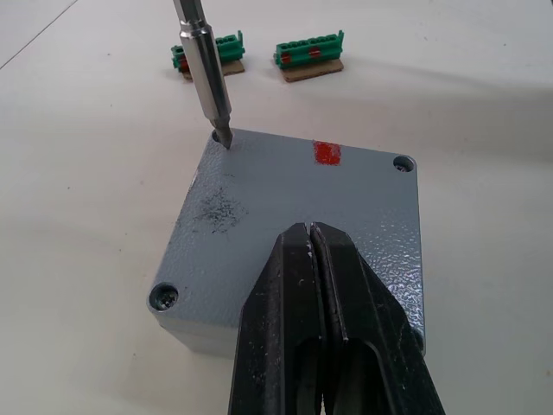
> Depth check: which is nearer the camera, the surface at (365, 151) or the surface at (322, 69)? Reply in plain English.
It's the surface at (365, 151).
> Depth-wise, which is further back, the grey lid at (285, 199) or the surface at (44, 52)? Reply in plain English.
The surface at (44, 52) sits farther back.
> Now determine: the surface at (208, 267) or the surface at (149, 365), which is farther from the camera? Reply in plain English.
The surface at (149, 365), by depth.
